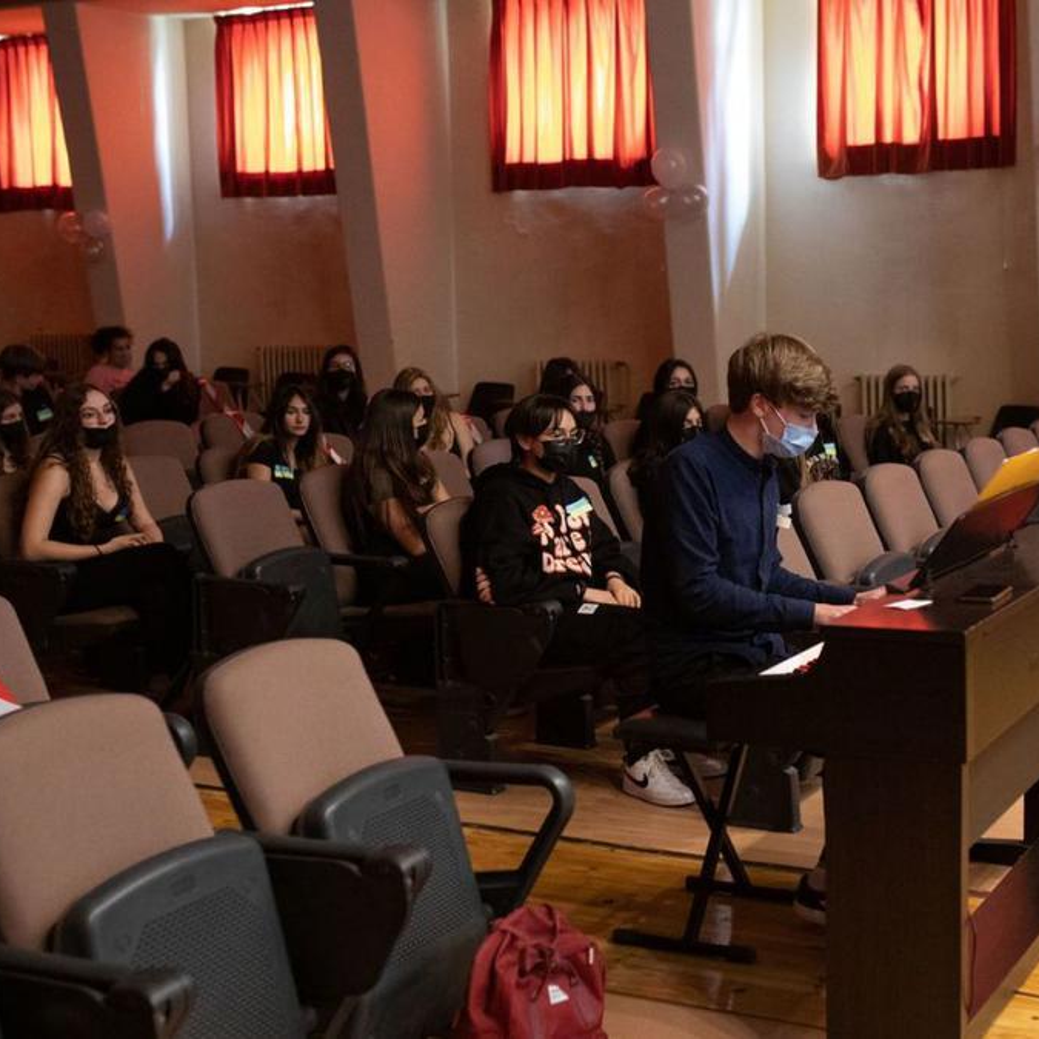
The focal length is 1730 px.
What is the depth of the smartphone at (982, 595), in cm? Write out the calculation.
Opposite edges: (959, 595), (1012, 595)
Physical size across the view ≈ 10.1 cm
Size in pixels = 1012 − 959 = 53 px
Depth = focal length × physical size / size in pixels = 1730 × 10.1 / 53 = 329.7 cm
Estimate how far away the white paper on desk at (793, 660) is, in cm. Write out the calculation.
Opposite edges: (760, 675), (823, 645)
Physical size across the view ≈ 13.2 cm
Size in pixels = √((823 − 760)² + (675 − 645)²) = 70 px
Depth = focal length × physical size / size in pixels = 1730 × 13.2 / 70 = 326.2 cm
